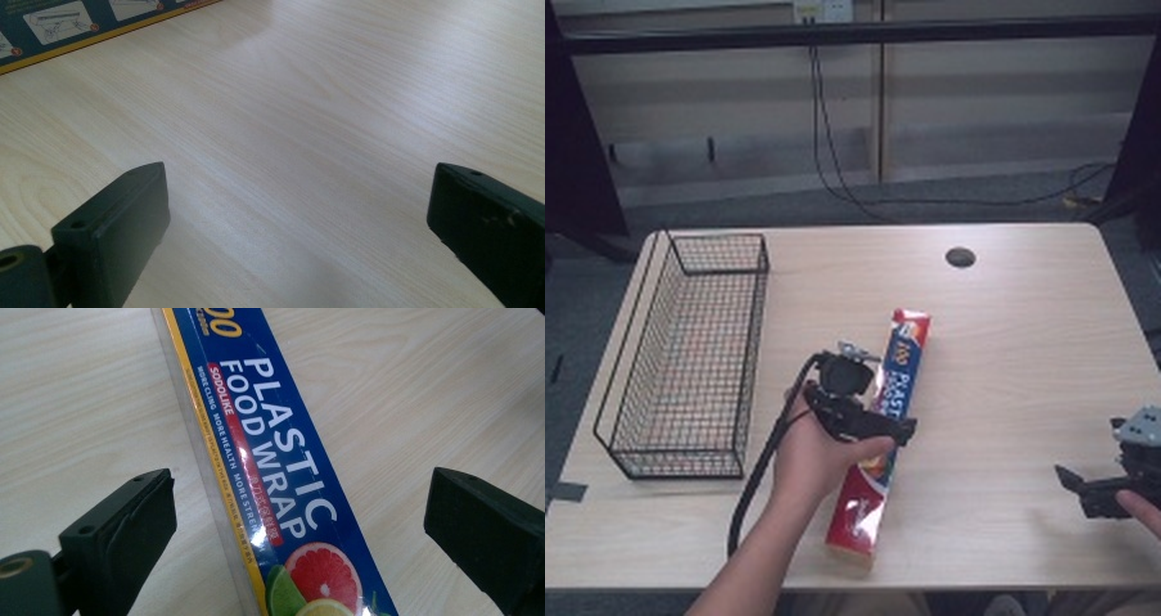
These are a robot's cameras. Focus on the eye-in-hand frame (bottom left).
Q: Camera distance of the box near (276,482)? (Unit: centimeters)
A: Roughly 11.4 cm
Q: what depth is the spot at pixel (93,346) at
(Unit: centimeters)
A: Roughly 17.8 cm
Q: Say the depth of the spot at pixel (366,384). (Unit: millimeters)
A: Roughly 217 mm
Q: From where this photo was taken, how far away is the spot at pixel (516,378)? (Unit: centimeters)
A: Roughly 25.9 cm
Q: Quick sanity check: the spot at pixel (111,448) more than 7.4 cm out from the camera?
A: Yes
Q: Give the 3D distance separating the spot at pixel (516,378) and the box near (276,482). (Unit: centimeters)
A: Roughly 28.2 cm
